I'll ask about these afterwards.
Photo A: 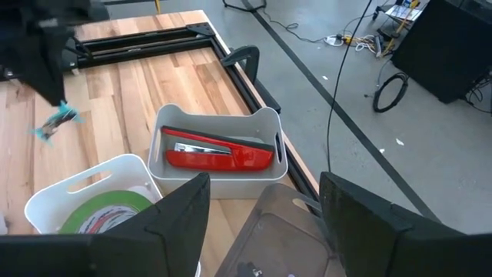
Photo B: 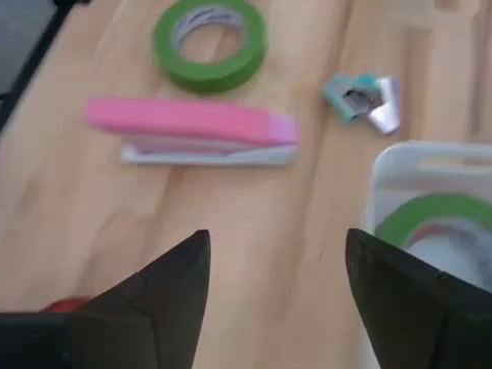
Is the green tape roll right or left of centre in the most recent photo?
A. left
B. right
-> B
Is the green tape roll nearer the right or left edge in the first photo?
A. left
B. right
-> A
